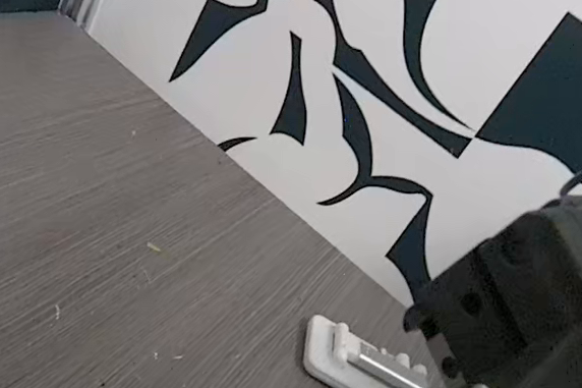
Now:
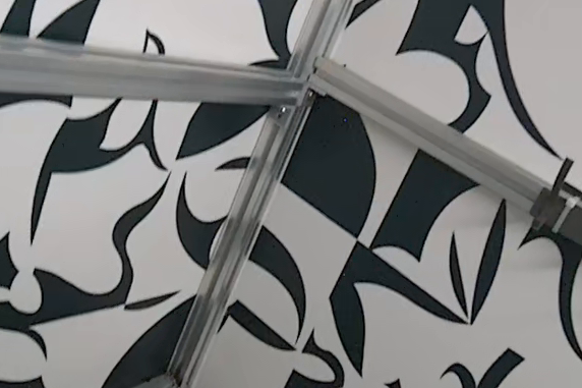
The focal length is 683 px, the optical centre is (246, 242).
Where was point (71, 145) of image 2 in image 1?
out of view
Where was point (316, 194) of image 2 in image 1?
out of view
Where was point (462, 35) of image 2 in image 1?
out of view
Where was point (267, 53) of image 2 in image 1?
out of view
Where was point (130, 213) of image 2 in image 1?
out of view
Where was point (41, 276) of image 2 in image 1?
out of view
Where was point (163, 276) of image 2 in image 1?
out of view
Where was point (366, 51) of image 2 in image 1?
out of view
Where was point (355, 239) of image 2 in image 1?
out of view
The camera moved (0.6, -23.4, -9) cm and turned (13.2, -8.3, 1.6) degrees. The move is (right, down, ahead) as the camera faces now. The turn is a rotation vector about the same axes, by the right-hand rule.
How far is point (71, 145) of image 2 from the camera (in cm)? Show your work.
In image 1: out of view, so can't triangulate
Estimated depth ≈ 62.6 cm
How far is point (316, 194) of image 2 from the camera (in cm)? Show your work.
In image 1: out of view, so can't triangulate
Estimated depth ≈ 85.4 cm
